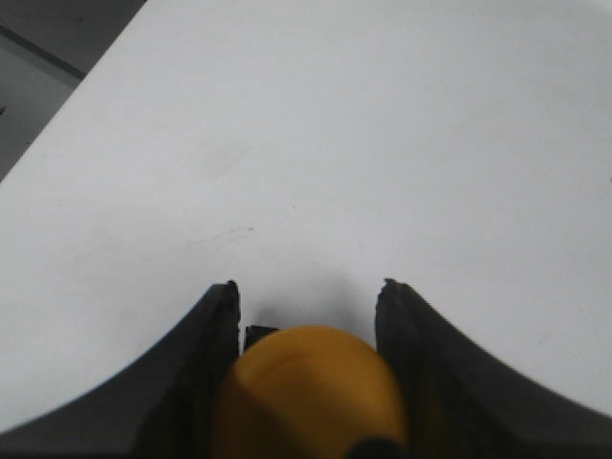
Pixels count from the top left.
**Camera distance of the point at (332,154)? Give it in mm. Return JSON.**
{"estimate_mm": 184}

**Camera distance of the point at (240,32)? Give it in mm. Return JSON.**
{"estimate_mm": 199}

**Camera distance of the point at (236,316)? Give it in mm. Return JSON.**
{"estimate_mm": 126}

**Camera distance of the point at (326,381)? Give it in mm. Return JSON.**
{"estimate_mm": 97}

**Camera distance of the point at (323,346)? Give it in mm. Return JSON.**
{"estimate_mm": 103}

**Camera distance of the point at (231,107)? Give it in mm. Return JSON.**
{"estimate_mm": 189}

